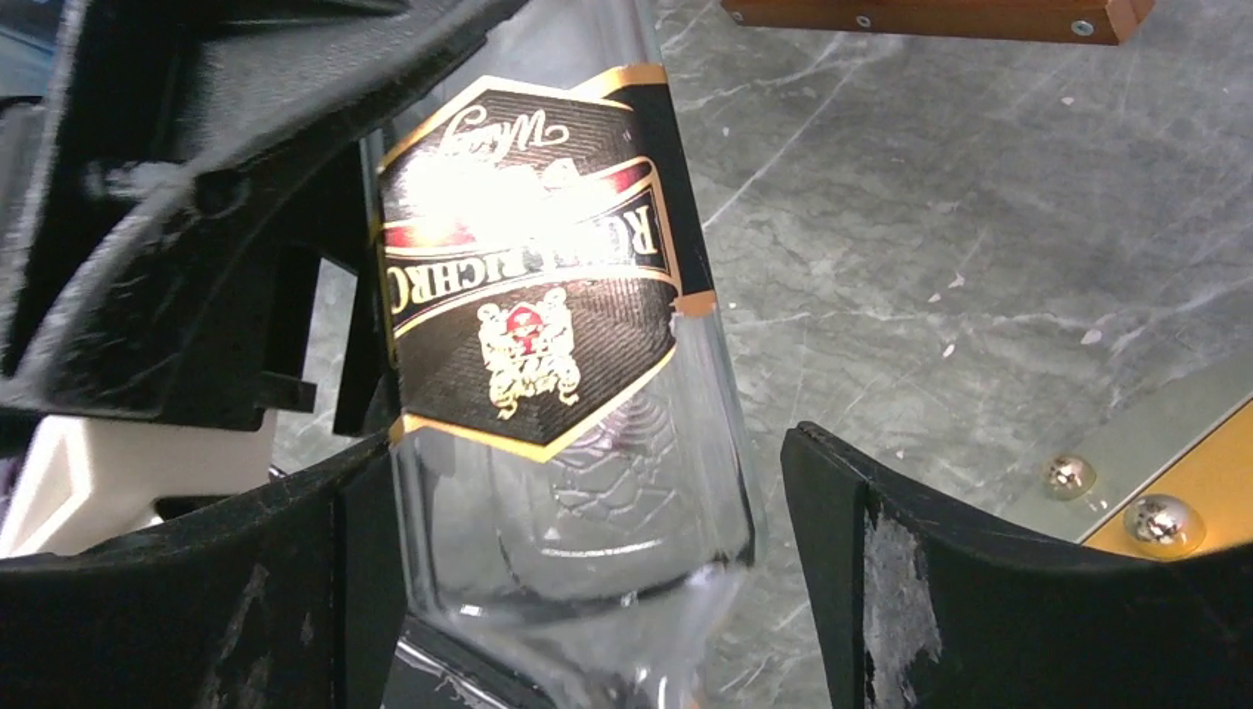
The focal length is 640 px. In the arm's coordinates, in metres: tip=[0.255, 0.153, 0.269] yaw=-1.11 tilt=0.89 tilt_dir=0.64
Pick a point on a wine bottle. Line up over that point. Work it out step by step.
Wine bottle: pixel (577, 486)
Spot straight below the gripper: (613, 431)
Gap right in the picture ≈ 0.004 m
Gap up in the picture ≈ -0.004 m
Picture right, in the arm's axes = (cos(yaw), sin(yaw)) = (cos(-1.11), sin(-1.11)) = (0.445, -0.896)
Picture up, in the arm's axes = (-sin(yaw), cos(yaw)) = (0.896, 0.445)
Move = gap right × picture right + gap up × picture up = 0.004 × (0.445, -0.896) + (-0.004) × (0.896, 0.445) = (-0.002, -0.005) m
Goal = tip + move = (0.255, 0.153) + (-0.002, -0.005) = (0.253, 0.148) m
Length of the move = √((-0.002)² + (-0.005)²) = 0.005 m
Lined up to begin with (within 0.02 m)? 0.005 < 0.02, so yes
